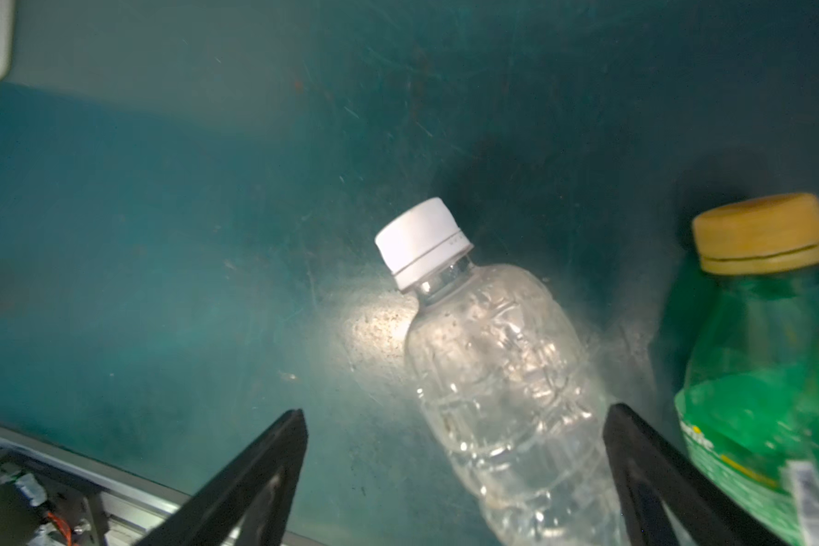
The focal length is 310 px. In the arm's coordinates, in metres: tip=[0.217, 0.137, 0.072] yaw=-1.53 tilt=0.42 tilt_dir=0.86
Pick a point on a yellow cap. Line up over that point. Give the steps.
Yellow cap: at (769, 233)
Spot straight below the gripper: (480, 335)
Gap right in the picture ≈ 0.092 m
Gap up in the picture ≈ 0.054 m
Picture right, in the arm's axes = (cos(yaw), sin(yaw)) = (cos(-1.53), sin(-1.53)) = (0.041, -0.999)
Picture up, in the arm's axes = (-sin(yaw), cos(yaw)) = (0.999, 0.041)
Move = gap right * picture right + gap up * picture up = 0.092 * (0.041, -0.999) + 0.054 * (0.999, 0.041) = (0.058, -0.090) m
Goal = tip + move = (0.217, 0.137) + (0.058, -0.090) = (0.275, 0.047) m
Length of the move = sqrt(0.058^2 + (-0.090)^2) = 0.107 m
Lined up before the move (within 0.02 m)? 0.107 >= 0.02, so no
